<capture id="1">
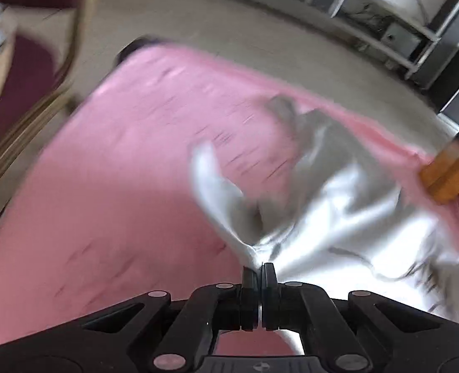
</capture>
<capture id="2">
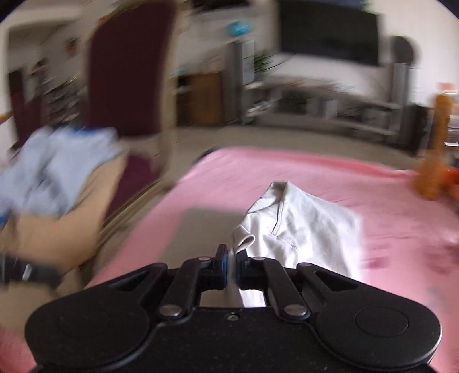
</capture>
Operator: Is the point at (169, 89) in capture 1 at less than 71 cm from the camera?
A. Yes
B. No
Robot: A
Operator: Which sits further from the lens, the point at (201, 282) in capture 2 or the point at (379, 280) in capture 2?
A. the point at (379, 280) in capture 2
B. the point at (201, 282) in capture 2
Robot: A
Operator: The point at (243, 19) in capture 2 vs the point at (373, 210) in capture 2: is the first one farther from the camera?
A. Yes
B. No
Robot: A
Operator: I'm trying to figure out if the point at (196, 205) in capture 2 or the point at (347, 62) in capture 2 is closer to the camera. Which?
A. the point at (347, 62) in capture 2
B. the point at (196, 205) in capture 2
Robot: B
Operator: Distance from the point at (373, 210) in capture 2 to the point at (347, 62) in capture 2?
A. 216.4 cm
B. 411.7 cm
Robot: A
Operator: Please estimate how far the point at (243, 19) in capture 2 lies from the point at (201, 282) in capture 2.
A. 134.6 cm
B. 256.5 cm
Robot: B
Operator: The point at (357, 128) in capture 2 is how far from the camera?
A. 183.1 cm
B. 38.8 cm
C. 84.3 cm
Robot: A
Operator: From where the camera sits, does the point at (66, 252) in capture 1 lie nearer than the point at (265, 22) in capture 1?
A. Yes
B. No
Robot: A
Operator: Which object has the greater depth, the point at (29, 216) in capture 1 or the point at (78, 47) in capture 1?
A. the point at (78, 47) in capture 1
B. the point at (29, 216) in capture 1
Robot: A
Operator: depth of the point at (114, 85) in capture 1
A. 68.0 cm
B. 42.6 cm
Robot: B
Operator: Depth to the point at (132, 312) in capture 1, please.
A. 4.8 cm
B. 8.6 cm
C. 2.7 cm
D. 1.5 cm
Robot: B
